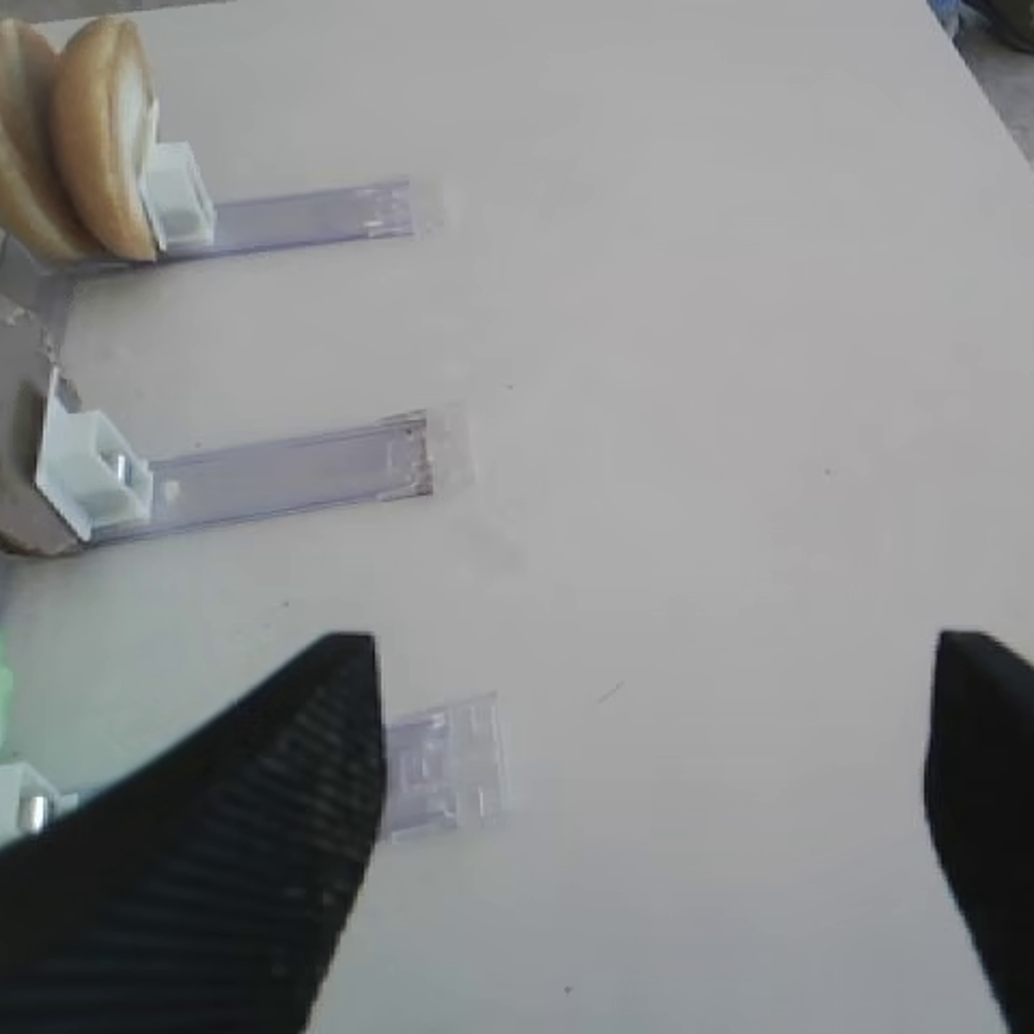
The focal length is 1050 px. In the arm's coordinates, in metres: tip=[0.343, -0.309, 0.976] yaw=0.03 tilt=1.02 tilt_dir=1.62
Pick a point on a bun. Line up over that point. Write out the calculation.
Bun: pixel (102, 128)
Spot straight below the gripper: (676, 1021)
Error right in the picture ~ -0.214 m
Error up in the picture ~ 0.300 m
Picture right, in the arm's axes = (cos(yaw), sin(yaw)) = (cos(0.03), sin(0.03)) = (1.000, 0.030)
Picture up, in the arm's axes = (-sin(yaw), cos(yaw)) = (-0.030, 1.000)
Move = error right * picture right + error up * picture up = -0.214 * (1.000, 0.030) + 0.300 * (-0.030, 1.000) = (-0.223, 0.294) m
Target = tip + move = (0.343, -0.309) + (-0.223, 0.294) = (0.120, -0.015) m
Length of the move = sqrt((-0.223)**2 + 0.294**2) = 0.369 m
Lined up before moving (within 0.02 m)? 0.369 >= 0.02, so no
